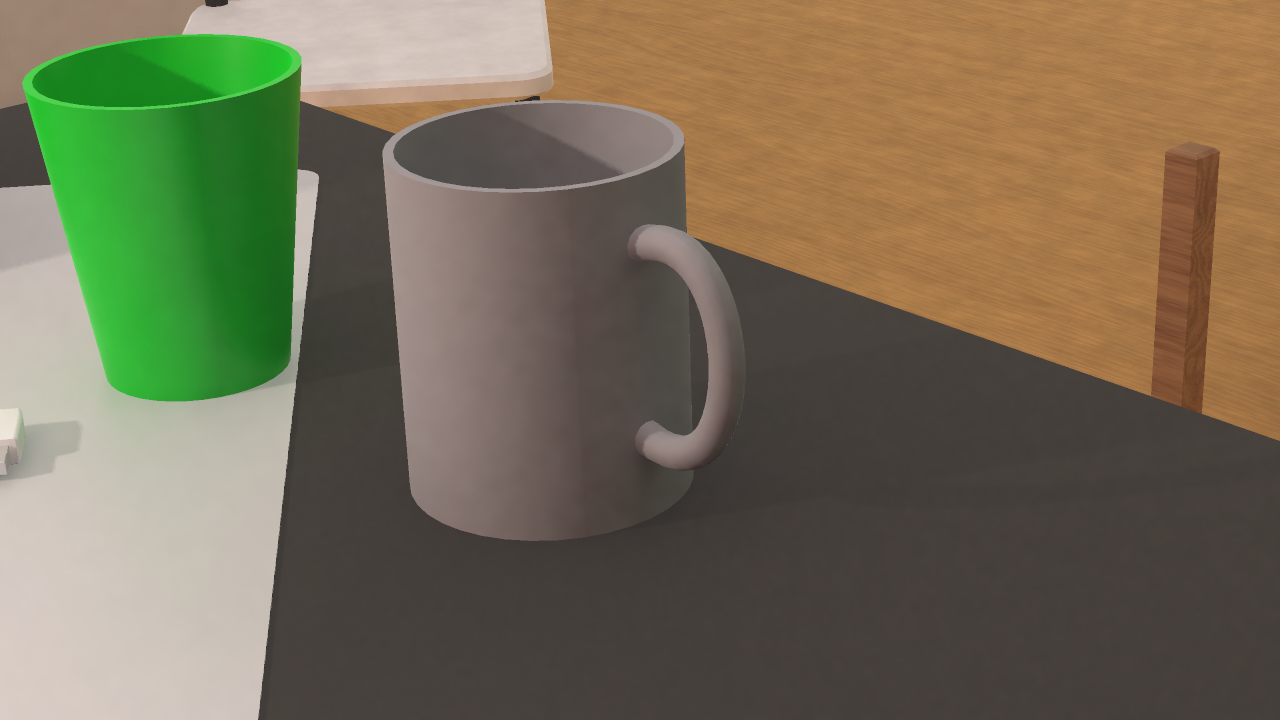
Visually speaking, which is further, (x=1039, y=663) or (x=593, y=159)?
(x=593, y=159)

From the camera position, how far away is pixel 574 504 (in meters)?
0.638

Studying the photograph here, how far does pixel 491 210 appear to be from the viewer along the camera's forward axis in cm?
60.4

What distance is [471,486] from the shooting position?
0.641 meters

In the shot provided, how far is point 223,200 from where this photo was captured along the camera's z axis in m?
0.709

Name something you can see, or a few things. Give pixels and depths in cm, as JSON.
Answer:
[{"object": "mug", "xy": [553, 318], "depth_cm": 61.5}]

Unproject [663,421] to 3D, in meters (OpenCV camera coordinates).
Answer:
(0.007, 0.018, 0.645)

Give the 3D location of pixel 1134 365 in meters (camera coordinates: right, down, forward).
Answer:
(0.622, 0.007, 2.841)

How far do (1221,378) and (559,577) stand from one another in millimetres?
2297

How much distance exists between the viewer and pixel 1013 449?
27.00 inches

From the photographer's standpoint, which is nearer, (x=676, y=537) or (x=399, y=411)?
(x=676, y=537)

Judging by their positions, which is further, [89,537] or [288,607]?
[89,537]

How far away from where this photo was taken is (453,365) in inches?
24.72

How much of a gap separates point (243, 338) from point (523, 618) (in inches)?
7.22

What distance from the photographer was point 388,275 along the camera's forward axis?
0.842 meters

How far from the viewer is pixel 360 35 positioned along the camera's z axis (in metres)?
2.666

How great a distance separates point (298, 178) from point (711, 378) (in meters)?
0.388

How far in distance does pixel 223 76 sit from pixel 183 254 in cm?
8.3
